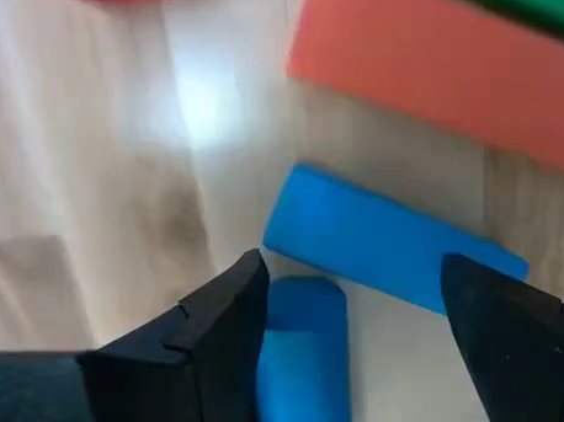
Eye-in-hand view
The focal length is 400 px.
> Identify which of the orange-red bar near (459,70) and the blue cylinder is closer to the gripper's fingertips.
The blue cylinder
> Which lies at a greater distance from the gripper's fingertips, the green bar near (547,4) or the blue bar near (393,245)?
The green bar
